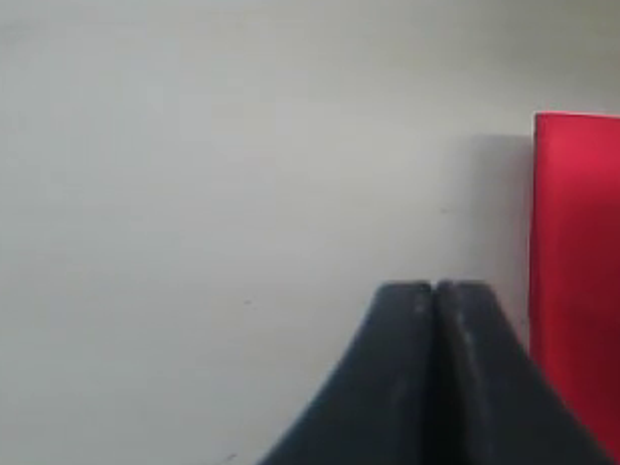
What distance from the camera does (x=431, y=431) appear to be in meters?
0.10

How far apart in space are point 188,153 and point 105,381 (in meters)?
0.14

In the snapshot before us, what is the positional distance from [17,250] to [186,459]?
0.468ft

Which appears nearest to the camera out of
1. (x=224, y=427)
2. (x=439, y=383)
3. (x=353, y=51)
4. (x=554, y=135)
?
(x=439, y=383)

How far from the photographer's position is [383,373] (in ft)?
0.31

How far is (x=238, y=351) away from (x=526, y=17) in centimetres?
31.2

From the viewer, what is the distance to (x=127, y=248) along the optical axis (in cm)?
44.5

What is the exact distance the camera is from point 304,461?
0.08 meters

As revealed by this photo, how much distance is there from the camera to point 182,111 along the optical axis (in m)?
0.53

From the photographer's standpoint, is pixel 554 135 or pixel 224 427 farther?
pixel 554 135

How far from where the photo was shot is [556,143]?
0.46 metres

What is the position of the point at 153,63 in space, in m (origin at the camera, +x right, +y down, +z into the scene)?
(-0.088, -0.096, 0.571)

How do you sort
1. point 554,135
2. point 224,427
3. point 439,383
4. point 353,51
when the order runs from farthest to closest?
point 353,51
point 554,135
point 224,427
point 439,383

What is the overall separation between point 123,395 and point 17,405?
0.123 ft

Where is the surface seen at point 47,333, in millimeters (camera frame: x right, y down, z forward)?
(-100, 37, 412)

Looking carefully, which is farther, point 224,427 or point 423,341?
point 224,427

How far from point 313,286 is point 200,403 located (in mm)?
68

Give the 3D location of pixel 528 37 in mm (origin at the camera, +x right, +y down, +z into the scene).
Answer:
(129, -115, 573)

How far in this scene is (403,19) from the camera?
601 millimetres

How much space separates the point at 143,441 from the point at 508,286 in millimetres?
140

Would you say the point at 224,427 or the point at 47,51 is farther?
the point at 47,51

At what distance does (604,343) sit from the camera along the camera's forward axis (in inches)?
14.26

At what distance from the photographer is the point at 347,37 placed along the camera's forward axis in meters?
0.59
